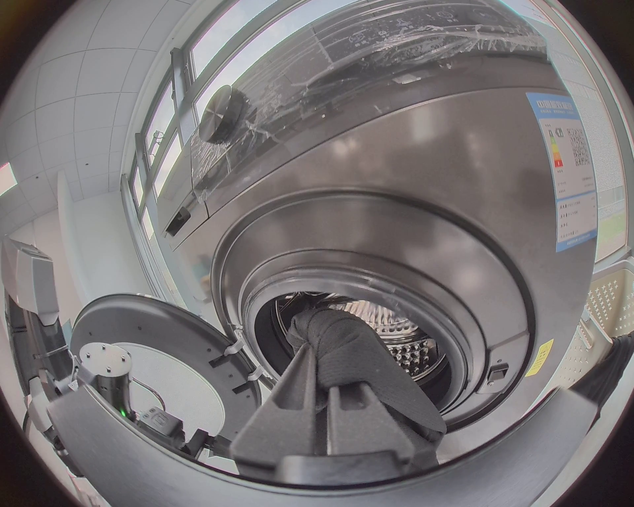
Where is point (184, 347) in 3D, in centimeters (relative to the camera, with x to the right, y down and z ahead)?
(-22.8, 16.2, 22.5)

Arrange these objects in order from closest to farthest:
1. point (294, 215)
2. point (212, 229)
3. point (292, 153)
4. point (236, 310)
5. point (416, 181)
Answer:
point (416, 181), point (292, 153), point (294, 215), point (212, 229), point (236, 310)

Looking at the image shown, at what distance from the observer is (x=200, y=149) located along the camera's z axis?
157 millimetres

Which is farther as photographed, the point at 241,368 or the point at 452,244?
the point at 241,368

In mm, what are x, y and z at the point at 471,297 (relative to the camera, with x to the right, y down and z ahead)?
(120, 34, 104)

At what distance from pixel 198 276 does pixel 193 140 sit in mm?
218

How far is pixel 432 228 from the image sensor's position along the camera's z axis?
0.10 metres

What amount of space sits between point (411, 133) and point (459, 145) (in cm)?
3.0

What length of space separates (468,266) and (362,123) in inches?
4.74

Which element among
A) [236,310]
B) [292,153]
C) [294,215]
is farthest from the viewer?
[236,310]

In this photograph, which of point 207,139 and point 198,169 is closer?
point 207,139

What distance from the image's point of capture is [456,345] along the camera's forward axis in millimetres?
117

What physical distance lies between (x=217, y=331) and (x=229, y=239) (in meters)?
0.19

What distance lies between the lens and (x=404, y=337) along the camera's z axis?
45.6cm

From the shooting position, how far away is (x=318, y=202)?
0.421ft

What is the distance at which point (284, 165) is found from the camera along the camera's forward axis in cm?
12.3

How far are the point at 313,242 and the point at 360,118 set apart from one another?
0.328ft

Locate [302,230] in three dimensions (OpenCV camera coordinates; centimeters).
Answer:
(-1.2, -1.9, 14.7)

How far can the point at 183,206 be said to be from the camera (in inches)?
7.79

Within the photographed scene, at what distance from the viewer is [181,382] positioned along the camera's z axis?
7.93 inches

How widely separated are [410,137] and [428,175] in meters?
0.03

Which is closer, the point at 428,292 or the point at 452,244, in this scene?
the point at 452,244

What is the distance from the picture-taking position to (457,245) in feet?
0.32
